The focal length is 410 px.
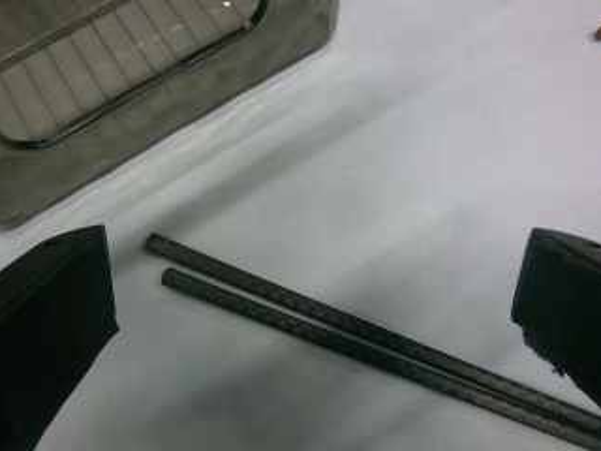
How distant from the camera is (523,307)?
0.295 ft

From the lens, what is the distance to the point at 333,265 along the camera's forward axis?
0.456 ft

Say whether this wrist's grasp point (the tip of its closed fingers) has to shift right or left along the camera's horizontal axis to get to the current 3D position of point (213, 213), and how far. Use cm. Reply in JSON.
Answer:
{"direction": "left", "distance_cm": 3.3}

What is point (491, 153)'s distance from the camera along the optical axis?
151mm

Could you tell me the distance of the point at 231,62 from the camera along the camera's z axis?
0.14 metres

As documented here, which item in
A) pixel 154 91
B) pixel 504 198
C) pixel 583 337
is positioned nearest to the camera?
pixel 583 337

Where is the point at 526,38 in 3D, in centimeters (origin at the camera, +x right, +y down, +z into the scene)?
(8.8, -7.3, 16.5)

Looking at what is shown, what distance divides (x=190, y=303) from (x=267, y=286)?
27 millimetres

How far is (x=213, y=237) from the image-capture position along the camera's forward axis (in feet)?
0.46

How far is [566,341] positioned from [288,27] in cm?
11.8

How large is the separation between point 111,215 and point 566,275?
0.437ft

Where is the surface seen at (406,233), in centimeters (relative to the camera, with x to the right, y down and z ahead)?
(3.6, 0.3, 14.3)

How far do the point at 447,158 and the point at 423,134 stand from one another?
1.3 centimetres

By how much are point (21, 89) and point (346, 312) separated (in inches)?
4.31

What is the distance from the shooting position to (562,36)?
6.51 inches

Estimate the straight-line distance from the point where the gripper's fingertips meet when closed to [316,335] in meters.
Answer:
0.03

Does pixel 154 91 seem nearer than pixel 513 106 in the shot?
Yes

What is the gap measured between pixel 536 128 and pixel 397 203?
0.06 meters

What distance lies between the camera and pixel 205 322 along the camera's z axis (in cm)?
13.3

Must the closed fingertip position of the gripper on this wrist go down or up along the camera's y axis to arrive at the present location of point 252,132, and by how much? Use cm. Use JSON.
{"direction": "up", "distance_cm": 4.2}

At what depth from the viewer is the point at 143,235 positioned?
14.0 centimetres

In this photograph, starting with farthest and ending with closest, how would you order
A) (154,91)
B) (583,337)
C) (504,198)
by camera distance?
(504,198), (154,91), (583,337)

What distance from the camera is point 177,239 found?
140 millimetres

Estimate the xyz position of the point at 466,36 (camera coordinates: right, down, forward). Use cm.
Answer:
(6.5, -7.4, 16.5)

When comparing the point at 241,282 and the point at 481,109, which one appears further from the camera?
the point at 481,109

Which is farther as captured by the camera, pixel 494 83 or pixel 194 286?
pixel 494 83

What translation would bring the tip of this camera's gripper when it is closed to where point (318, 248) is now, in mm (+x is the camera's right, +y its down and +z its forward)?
(4, 0, 27)
